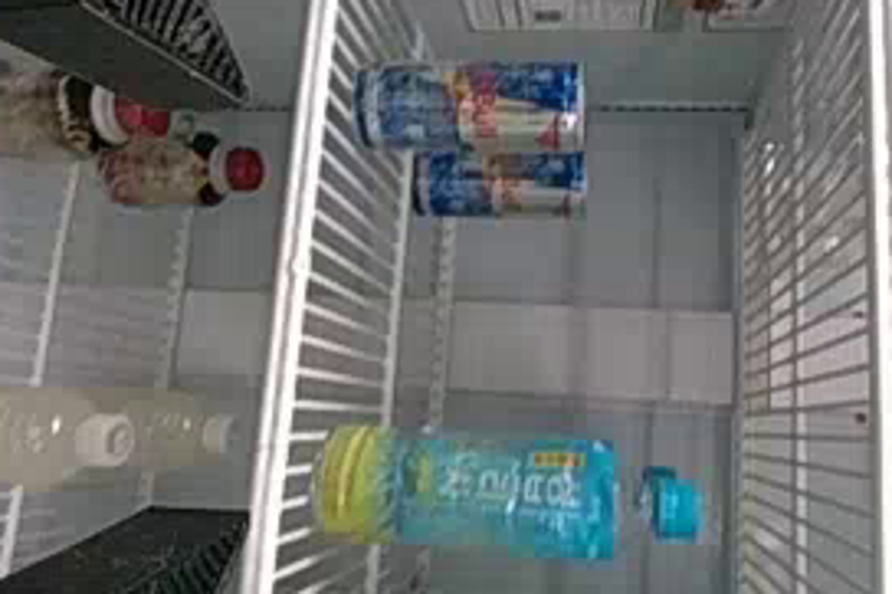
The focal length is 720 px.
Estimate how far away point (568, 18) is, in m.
0.54
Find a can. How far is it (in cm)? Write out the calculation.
Position in the image: (473, 185)
Edge pixels: (414, 183), (585, 183)
Span in pixels = 585 − 414 = 171 px
Actual span ≈ 12.7 cm
Depth = focal length × actual span ÷ span in pixels = 720 × 12.7 ÷ 171 = 53.5 cm
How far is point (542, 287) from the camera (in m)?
0.70
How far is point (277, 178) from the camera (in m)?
0.73
